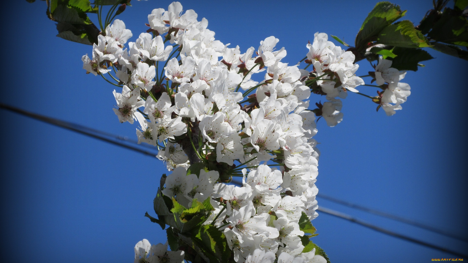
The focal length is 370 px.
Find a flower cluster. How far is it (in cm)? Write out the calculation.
Location: (331, 76)
Edge pixels: (325, 33), (336, 124)
Apparent span = √((336 − 325)² + (124 − 33)²) = 92 px
True span ≈ 8.8 cm
Depth = focal length × true span ÷ apparent span = 370 × 8.8 ÷ 92 = 35.4 cm
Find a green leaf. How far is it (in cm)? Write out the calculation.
Location: (402, 35)
Edge pixels: (379, 33), (427, 39)
Apparent span = √((427 − 379)² + (39 − 33)²) = 48 px
True span ≈ 4.8 cm
Depth = focal length × true span ÷ apparent span = 370 × 4.8 ÷ 48 = 37.0 cm
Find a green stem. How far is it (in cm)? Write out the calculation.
Location: (192, 143)
Edge pixels: (187, 124), (202, 161)
Apparent span = √((202 − 187)² + (161 − 124)²) = 40 px
True span ≈ 3.2 cm
Depth = focal length × true span ÷ apparent span = 370 × 3.2 ÷ 40 = 29.6 cm
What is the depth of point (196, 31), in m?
0.33
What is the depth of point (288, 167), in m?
0.29
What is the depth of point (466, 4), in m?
0.37
